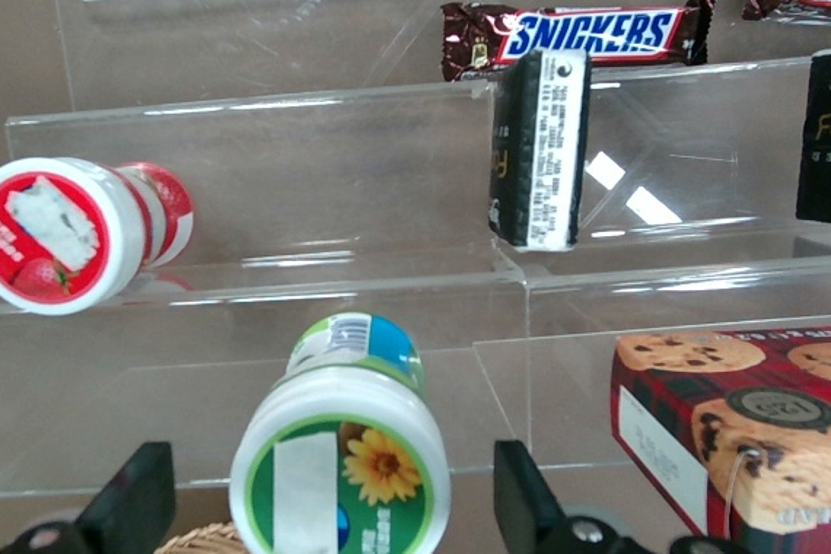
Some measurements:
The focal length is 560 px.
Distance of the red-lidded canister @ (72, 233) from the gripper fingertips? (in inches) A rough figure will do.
Approximately 5 in.

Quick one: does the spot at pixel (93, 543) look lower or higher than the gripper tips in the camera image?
The spot at pixel (93, 543) is lower in the camera image.

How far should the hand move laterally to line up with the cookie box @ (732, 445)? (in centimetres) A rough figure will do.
Looks like 10 cm right.

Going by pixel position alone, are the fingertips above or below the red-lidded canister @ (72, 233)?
The fingertips appear below the red-lidded canister @ (72, 233) in the shot.

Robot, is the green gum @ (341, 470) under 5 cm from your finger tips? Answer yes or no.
Yes

